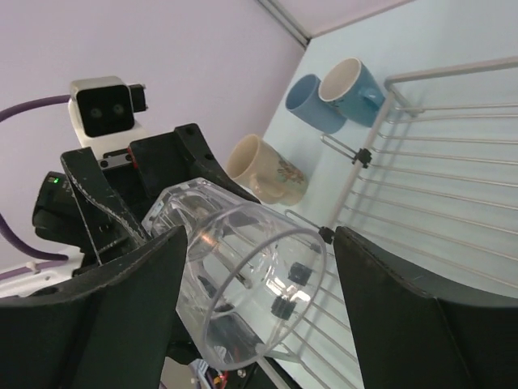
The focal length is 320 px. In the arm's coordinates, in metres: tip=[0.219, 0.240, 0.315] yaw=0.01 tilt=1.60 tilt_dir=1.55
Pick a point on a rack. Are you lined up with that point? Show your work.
Rack: at (434, 198)
Spot straight below the gripper: (260, 232)
Error right in the picture ≈ 0.013 m
Error up in the picture ≈ 0.183 m
Picture right, in the arm's axes = (cos(yaw), sin(yaw)) = (cos(0.01), sin(0.01)) = (1.000, 0.010)
Picture up, in the arm's axes = (-sin(yaw), cos(yaw)) = (-0.010, 1.000)
Move = error right * picture right + error up * picture up = 0.013 * (1.000, 0.010) + 0.183 * (-0.010, 1.000) = (0.011, 0.183) m
Target = tip + move = (0.219, 0.240) + (0.011, 0.183) = (0.230, 0.423) m
Length of the move = sqrt(0.011^2 + 0.183^2) = 0.183 m
Lined up (within 0.02 m)? 0.183 >= 0.02, so no
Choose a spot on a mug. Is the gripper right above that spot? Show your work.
Mug: at (350, 89)
Spot straight below the gripper: (260, 232)
Error right in the picture ≈ -0.005 m, ignoring height (the point only appears right of the landing spot because of the viewpoint)
Error up in the picture ≈ 0.344 m
Picture right, in the arm's axes = (cos(yaw), sin(yaw)) = (cos(0.01), sin(0.01)) = (1.000, 0.010)
Picture up, in the arm's axes = (-sin(yaw), cos(yaw)) = (-0.010, 1.000)
Move = error right * picture right + error up * picture up = -0.005 * (1.000, 0.010) + 0.344 * (-0.010, 1.000) = (-0.008, 0.344) m
Target = tip + move = (0.219, 0.240) + (-0.008, 0.344) = (0.211, 0.584) m
Length of the move = sqrt((-0.008)^2 + 0.344^2) = 0.344 m
Lined up (within 0.02 m)? 0.344 >= 0.02, so no
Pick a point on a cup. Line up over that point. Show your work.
Cup: at (304, 103)
Spot straight below the gripper: (260, 232)
Error right in the picture ≈ -0.084 m, ignoring height (the point only appears right of the landing spot because of the viewpoint)
Error up in the picture ≈ 0.395 m
Picture right, in the arm's axes = (cos(yaw), sin(yaw)) = (cos(0.01), sin(0.01)) = (1.000, 0.010)
Picture up, in the arm's axes = (-sin(yaw), cos(yaw)) = (-0.010, 1.000)
Move = error right * picture right + error up * picture up = -0.084 * (1.000, 0.010) + 0.395 * (-0.010, 1.000) = (-0.088, 0.394) m
Target = tip + move = (0.219, 0.240) + (-0.088, 0.394) = (0.131, 0.634) m
Length of the move = sqrt((-0.088)^2 + 0.394^2) = 0.404 m
Lined up before moving (within 0.02 m)? 0.404 >= 0.02, so no
